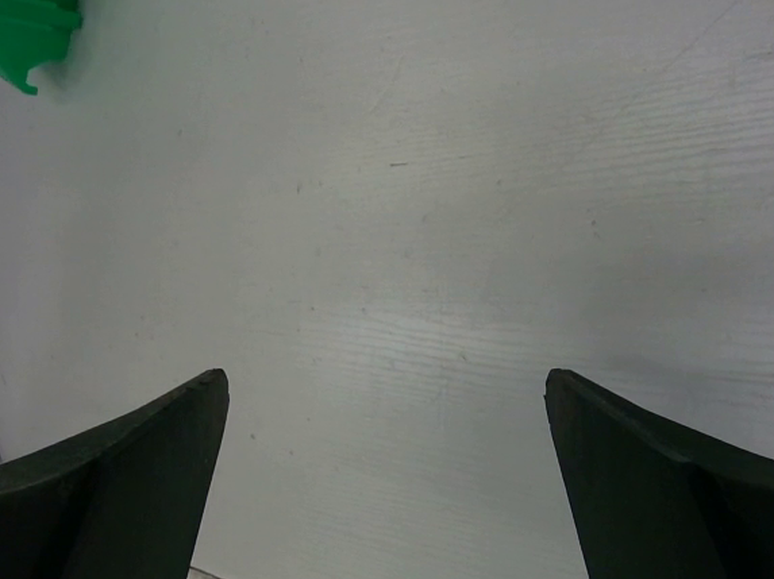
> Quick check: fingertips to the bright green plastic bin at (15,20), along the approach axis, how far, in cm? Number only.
29.0
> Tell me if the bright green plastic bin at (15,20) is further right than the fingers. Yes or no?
No
